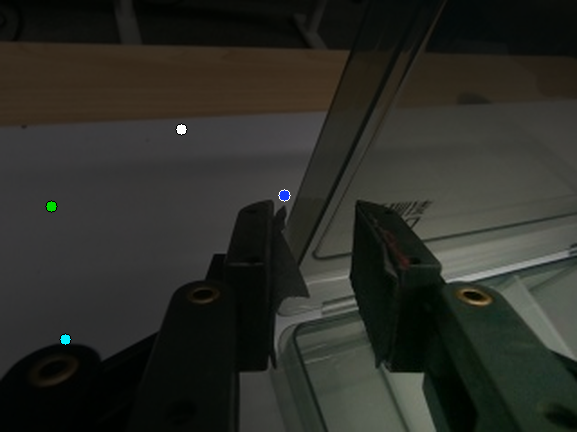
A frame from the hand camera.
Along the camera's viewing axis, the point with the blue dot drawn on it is 0.20 m out.
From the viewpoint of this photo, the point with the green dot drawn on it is 0.16 m away.
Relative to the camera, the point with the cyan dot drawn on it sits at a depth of 0.14 m.
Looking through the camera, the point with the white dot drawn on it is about 0.21 m away.
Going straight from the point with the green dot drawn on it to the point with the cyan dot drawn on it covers 0.06 m.
